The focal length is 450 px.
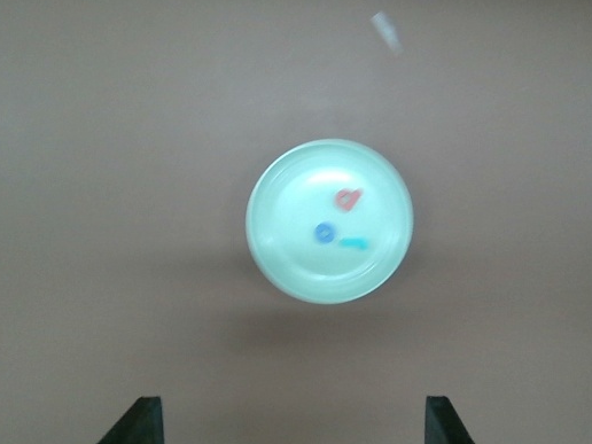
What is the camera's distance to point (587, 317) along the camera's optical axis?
564 mm

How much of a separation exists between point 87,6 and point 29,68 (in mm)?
102

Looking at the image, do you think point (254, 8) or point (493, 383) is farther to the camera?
point (493, 383)

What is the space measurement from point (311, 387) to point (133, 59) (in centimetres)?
46.8

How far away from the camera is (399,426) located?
0.589m

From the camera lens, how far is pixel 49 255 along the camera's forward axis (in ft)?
1.892

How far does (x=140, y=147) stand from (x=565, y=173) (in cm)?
53.1

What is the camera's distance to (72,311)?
58.4 cm

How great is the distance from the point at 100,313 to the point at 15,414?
18.6cm

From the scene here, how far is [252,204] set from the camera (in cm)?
53.7

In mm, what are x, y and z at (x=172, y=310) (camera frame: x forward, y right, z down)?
(580, -158, 114)

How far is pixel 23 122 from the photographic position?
0.558m

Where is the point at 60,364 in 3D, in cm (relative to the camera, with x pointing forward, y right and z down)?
(59.3, -30.9, 18.7)

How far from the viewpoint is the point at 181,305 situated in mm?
579

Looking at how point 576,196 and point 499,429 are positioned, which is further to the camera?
point 499,429

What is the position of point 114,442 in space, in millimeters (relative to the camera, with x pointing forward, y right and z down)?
(120, -49, 59)

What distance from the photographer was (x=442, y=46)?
0.531 metres

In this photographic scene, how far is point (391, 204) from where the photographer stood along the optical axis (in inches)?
21.40

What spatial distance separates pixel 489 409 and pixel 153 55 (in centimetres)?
62.9

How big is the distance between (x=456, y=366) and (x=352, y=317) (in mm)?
157

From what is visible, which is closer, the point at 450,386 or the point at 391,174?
the point at 391,174
